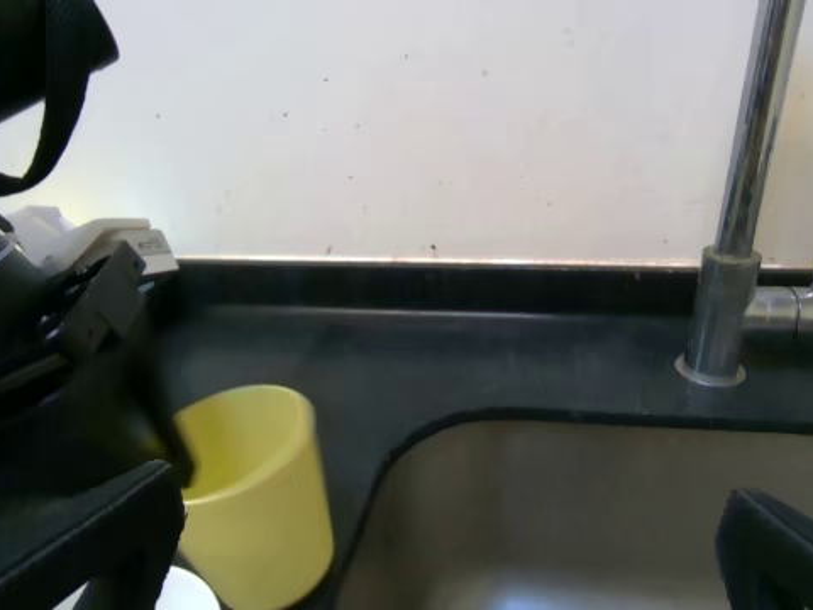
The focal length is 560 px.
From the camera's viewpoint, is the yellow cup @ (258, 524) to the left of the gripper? Yes.
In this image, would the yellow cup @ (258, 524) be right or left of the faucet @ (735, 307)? left
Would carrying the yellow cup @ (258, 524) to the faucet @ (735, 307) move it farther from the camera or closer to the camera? farther
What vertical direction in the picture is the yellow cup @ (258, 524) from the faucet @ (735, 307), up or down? down
